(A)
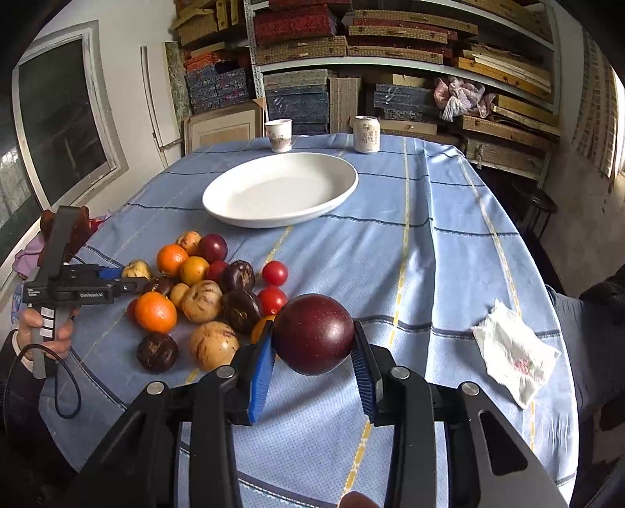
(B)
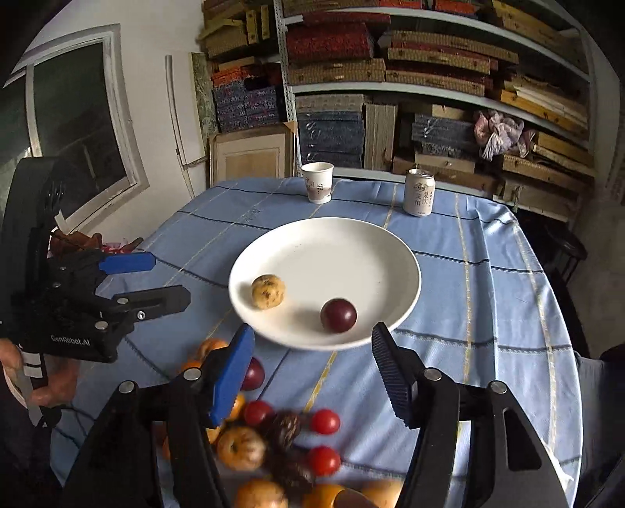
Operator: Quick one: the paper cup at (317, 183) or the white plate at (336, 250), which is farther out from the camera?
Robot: The paper cup, by depth.
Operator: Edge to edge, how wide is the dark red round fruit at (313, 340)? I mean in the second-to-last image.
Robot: Around 4.1 centimeters across.
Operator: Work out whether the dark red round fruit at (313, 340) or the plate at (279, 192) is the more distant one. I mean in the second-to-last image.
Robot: The plate is the more distant one.
